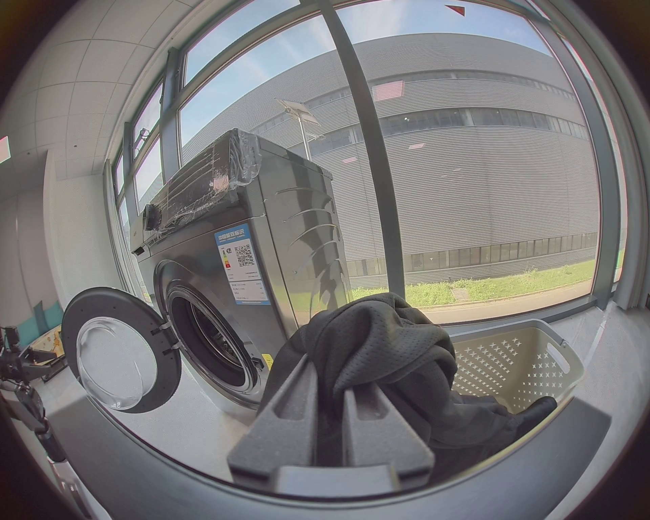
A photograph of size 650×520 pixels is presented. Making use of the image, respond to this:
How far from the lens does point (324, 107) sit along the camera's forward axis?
67.7 cm

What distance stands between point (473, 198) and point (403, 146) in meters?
0.366

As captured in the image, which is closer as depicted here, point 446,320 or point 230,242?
point 230,242

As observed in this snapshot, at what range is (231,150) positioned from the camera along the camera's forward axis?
0.568 feet

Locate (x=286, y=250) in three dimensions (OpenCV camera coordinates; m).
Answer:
(-0.057, -0.013, 0.252)

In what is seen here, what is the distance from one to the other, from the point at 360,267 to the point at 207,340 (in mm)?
690

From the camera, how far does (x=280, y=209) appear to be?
0.816ft

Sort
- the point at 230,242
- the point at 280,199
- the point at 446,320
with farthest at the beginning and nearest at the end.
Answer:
the point at 446,320 → the point at 280,199 → the point at 230,242

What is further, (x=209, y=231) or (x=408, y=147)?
(x=408, y=147)

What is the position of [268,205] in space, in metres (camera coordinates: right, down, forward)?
(-0.076, -0.072, 0.224)

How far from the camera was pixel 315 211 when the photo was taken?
0.373m

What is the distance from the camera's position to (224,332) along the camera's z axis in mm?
291

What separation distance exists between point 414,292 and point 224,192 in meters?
0.865

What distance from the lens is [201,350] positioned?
1.493ft

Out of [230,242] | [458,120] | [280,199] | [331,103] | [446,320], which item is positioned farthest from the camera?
[446,320]

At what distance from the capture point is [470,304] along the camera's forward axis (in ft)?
2.394

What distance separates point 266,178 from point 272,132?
2.809ft

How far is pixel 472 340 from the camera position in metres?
0.358

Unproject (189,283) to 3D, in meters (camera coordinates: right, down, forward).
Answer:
(-0.277, 0.050, 0.301)

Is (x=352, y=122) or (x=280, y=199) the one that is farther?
(x=352, y=122)

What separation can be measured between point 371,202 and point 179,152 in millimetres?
1618

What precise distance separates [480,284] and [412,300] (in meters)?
0.354

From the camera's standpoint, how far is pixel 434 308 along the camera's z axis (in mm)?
798
